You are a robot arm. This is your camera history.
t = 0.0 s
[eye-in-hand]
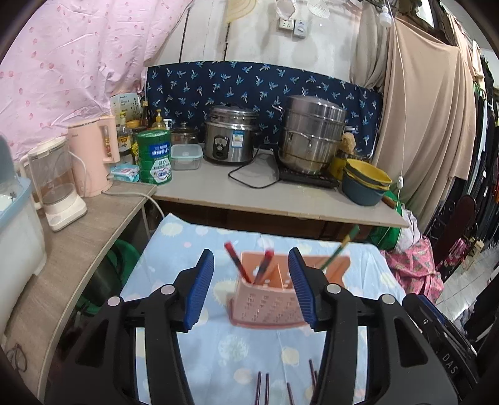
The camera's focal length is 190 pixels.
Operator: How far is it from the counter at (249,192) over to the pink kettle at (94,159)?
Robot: 550 mm
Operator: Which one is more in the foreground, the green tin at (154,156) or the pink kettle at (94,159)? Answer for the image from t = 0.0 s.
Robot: the pink kettle
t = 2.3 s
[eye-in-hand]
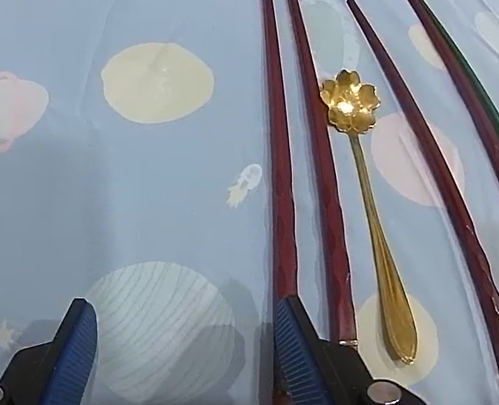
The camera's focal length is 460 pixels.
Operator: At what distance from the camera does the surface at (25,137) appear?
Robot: 158 mm
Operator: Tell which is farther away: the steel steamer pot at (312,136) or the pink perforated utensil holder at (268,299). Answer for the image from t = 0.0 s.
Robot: the steel steamer pot
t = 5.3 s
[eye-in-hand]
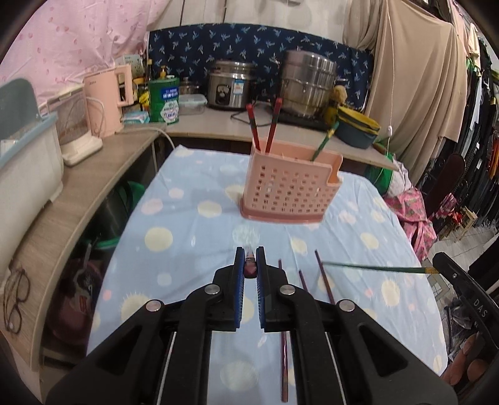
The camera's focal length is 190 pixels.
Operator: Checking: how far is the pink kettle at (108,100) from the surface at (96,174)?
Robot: 302 mm
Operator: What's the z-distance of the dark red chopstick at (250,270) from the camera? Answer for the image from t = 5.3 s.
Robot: 114 mm
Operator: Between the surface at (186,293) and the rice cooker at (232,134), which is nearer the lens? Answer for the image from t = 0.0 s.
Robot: the surface at (186,293)
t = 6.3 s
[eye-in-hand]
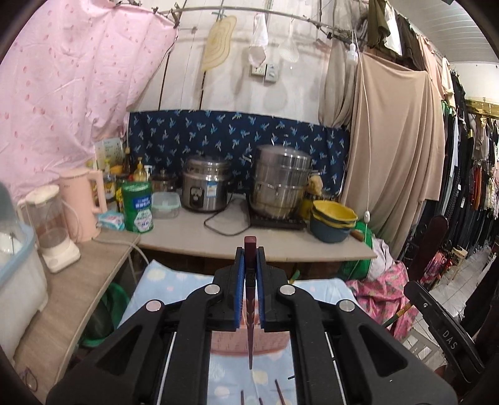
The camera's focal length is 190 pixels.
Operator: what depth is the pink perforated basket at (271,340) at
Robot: 317 mm
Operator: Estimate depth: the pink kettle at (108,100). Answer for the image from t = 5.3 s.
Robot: 436 mm
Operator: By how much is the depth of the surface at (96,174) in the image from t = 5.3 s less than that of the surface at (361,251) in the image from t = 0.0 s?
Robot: 169 mm
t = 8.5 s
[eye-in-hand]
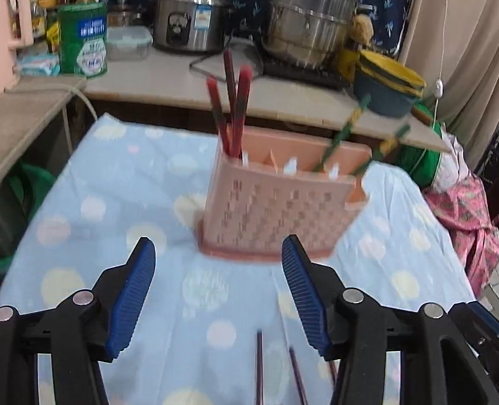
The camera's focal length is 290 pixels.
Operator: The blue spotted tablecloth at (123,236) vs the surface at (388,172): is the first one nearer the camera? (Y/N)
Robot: Y
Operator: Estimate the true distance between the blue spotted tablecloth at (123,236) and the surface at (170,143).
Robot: 215 mm
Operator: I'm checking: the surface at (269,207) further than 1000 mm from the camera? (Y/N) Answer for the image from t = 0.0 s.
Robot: N
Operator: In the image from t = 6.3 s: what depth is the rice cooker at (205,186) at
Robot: 881 mm
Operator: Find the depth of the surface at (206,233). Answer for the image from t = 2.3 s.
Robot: 154 mm
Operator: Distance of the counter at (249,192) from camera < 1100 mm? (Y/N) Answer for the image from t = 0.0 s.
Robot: Y
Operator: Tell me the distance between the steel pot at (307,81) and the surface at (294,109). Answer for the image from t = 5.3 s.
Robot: 155 mm
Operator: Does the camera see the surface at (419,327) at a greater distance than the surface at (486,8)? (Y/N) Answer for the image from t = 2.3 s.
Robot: N
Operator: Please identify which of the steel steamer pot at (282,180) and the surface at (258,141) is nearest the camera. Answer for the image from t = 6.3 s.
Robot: the steel steamer pot at (282,180)
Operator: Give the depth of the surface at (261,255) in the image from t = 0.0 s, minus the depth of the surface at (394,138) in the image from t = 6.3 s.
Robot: -680 mm
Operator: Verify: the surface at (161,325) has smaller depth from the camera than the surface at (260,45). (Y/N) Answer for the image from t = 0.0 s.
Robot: Y
